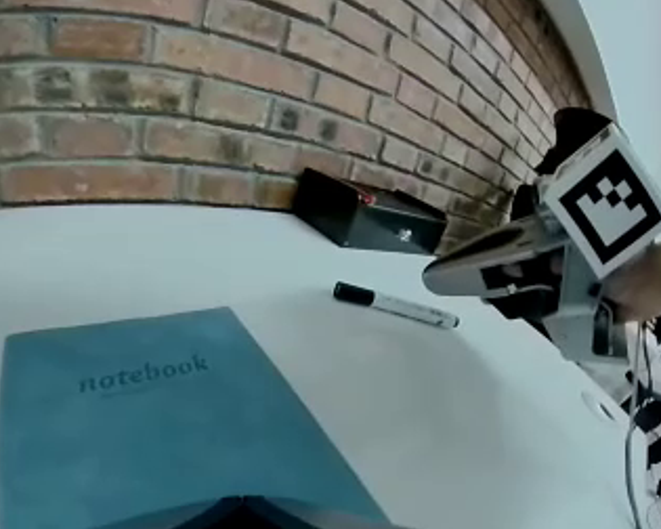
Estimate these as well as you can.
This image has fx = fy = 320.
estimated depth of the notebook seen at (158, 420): 0.12 metres.
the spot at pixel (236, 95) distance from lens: 0.42 metres.
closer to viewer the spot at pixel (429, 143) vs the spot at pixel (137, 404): The spot at pixel (137, 404).
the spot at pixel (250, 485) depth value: 0.11 metres.
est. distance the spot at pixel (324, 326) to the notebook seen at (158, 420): 0.16 metres.
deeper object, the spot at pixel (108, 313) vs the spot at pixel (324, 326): The spot at pixel (324, 326).
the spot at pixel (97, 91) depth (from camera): 0.31 metres.
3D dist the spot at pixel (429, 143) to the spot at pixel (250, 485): 0.74 metres.
